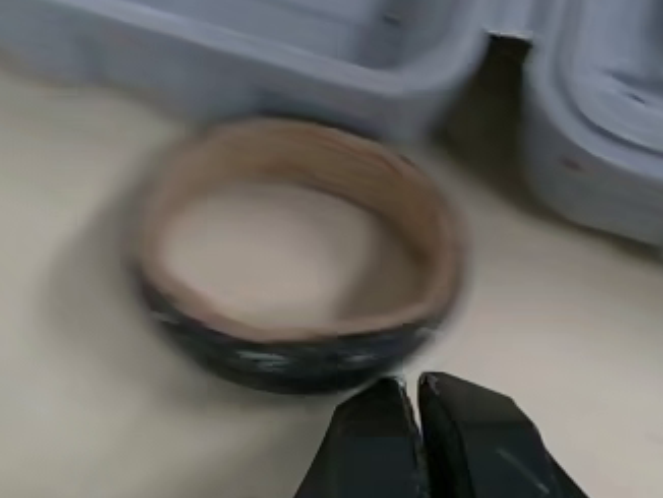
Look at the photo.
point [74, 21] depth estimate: 0.109m
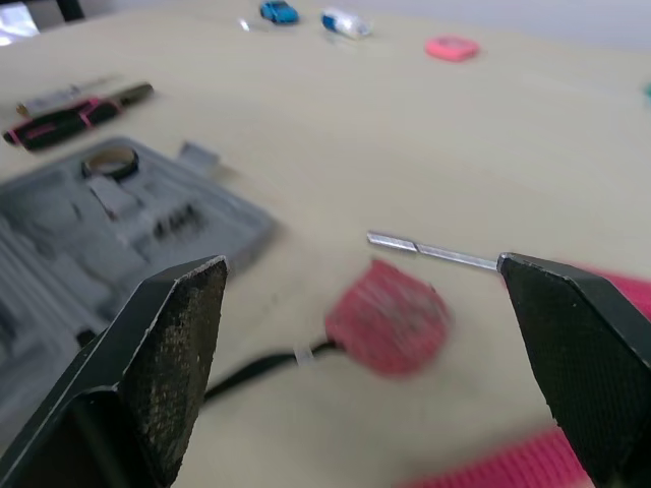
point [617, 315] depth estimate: 0.065m
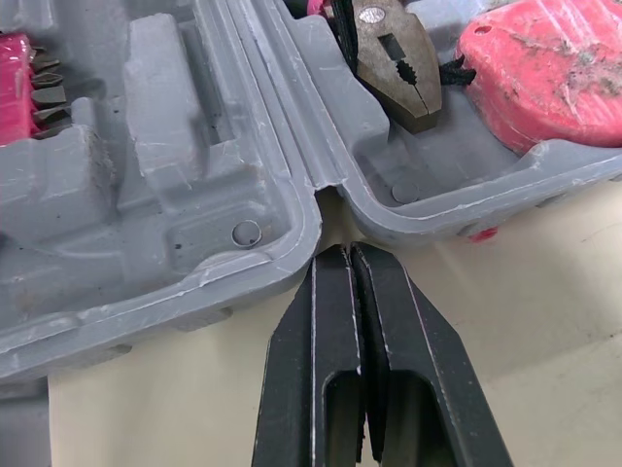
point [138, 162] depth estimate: 0.109m
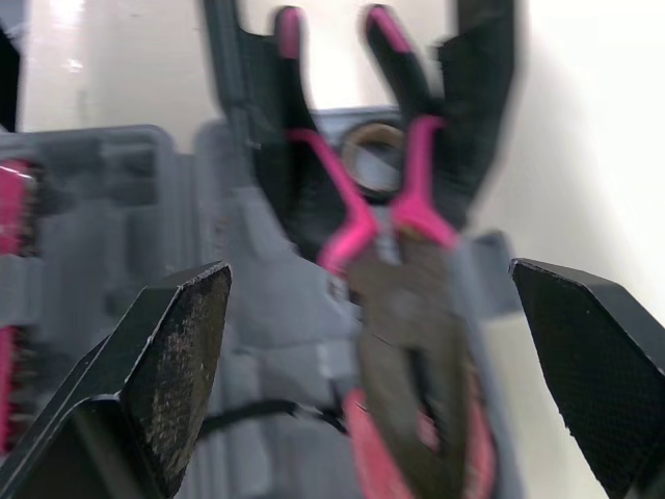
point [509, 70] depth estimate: 0.104m
